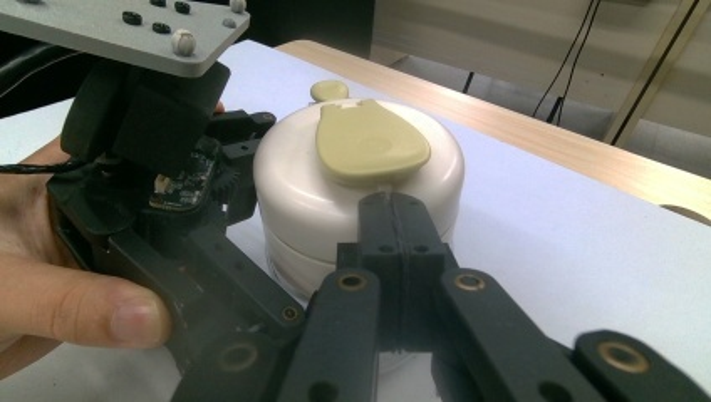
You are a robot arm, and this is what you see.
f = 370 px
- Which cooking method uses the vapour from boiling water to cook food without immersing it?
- Steaming
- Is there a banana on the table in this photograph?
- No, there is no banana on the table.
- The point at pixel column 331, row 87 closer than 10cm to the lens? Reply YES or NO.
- NO.
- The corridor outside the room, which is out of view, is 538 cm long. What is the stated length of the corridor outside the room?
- The corridor is stated to be 538 cm long.
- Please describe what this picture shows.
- A round white object with a yellowish-green piece on top stands on a white-covered table, with dark gripper jaws in front of it and a person's hand holding another dark mechanical device at the left.
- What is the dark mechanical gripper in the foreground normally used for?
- Grasping and holding objects
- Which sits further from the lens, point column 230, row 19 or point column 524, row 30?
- Point column 524, row 30.
